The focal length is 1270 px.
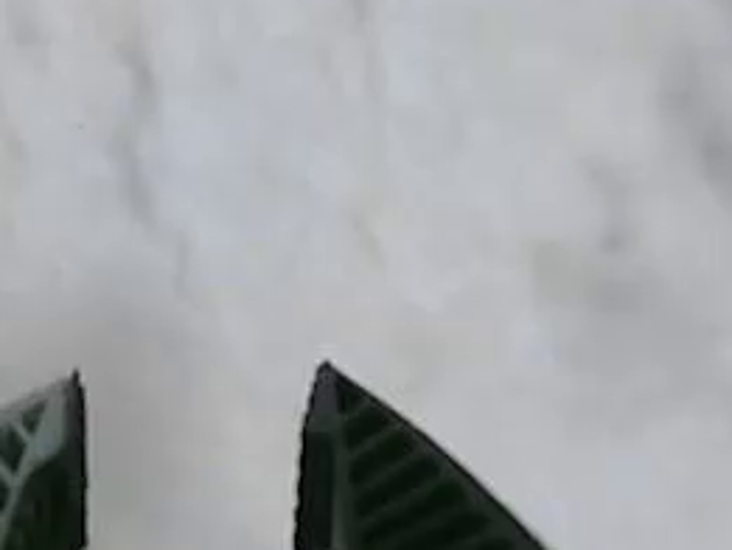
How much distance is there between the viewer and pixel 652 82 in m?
0.148

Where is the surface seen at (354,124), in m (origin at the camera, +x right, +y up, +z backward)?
(-0.001, 0.017, -0.150)

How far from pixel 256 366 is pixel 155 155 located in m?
0.028

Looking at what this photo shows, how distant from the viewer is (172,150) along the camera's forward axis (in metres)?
0.152

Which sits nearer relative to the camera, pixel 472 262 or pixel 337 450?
pixel 337 450

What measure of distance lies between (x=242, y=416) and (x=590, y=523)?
1.56 inches

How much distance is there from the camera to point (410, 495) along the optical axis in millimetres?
113

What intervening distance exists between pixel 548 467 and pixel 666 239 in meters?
0.028

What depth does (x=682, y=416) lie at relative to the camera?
14.9cm

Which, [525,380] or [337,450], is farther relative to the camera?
[525,380]

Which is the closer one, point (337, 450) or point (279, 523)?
point (337, 450)

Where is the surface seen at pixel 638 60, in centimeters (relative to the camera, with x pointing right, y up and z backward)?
(3.0, 2.4, -14.7)

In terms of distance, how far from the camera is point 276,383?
0.152m

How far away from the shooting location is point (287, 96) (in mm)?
151

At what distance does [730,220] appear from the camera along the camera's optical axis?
148 millimetres

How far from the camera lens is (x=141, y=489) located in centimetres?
15.3

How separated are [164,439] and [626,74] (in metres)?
0.067

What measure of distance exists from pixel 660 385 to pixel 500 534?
4.6 cm

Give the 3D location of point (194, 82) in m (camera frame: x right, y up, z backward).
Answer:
(-0.020, 0.023, -0.151)

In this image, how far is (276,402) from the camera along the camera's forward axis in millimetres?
152

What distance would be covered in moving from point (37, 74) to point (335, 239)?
4.2cm
